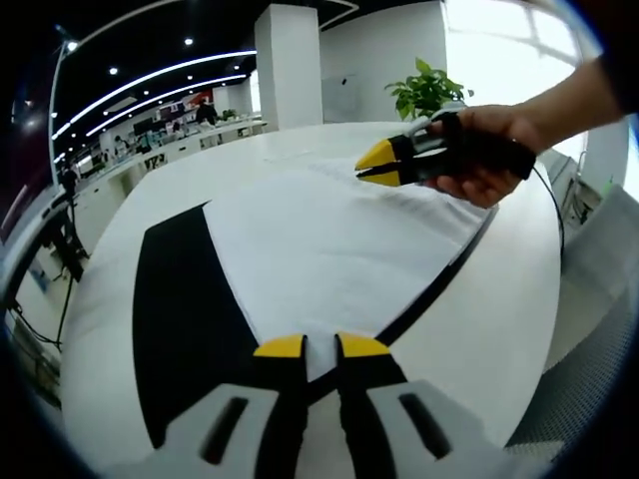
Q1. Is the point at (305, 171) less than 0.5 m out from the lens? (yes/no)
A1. yes

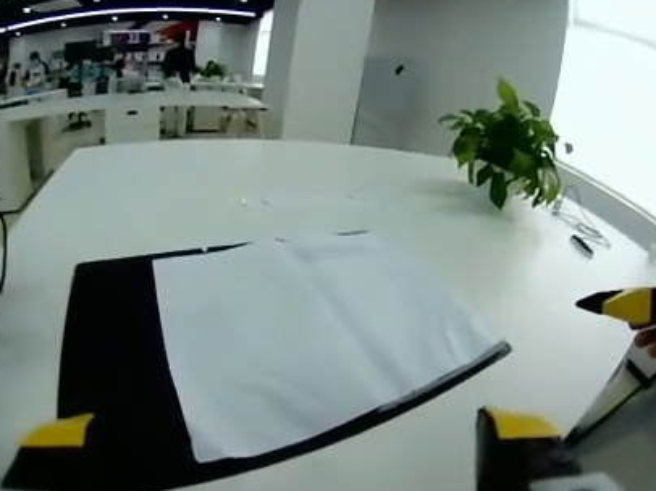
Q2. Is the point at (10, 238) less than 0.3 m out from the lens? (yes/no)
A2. no

